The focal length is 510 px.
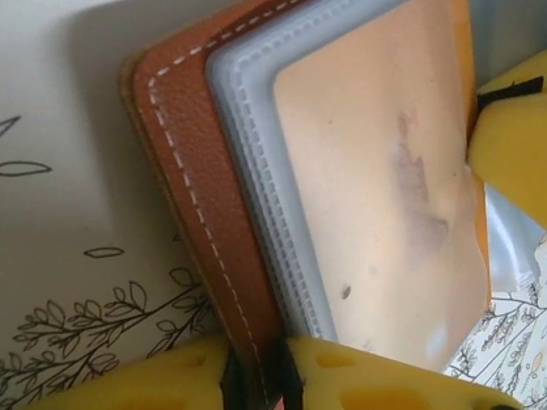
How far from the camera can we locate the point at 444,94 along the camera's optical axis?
0.101m

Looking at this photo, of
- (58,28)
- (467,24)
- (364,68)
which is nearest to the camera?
(58,28)

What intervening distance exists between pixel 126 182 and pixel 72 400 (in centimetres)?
2.9

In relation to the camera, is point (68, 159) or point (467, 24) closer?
point (68, 159)

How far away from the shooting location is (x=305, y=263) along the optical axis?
0.274 feet

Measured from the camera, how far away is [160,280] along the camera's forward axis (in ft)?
0.266

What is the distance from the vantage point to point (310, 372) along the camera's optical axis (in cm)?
7.6

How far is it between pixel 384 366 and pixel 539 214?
1.99 inches

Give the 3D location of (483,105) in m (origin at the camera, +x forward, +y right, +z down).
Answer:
(0.110, 0.046, -0.022)

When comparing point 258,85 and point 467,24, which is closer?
point 258,85

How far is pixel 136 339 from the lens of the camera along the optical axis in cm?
8.1

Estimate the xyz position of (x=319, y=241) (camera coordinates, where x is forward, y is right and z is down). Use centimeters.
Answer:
(8.4, 0.8, 0.6)

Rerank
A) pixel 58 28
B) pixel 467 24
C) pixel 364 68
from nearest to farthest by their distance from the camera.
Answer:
pixel 58 28
pixel 364 68
pixel 467 24

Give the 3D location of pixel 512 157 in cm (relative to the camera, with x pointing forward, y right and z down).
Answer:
(10.4, 4.9, -1.0)

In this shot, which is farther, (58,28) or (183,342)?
(183,342)

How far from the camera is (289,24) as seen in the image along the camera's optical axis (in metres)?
0.070

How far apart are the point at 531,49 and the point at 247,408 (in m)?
0.109

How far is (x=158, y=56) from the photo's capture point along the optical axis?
0.200 ft

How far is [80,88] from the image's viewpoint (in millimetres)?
64

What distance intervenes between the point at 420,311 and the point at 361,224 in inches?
1.30

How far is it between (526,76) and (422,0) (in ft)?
0.131

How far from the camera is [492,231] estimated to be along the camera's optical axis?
133mm

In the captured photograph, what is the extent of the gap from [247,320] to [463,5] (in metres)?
0.074
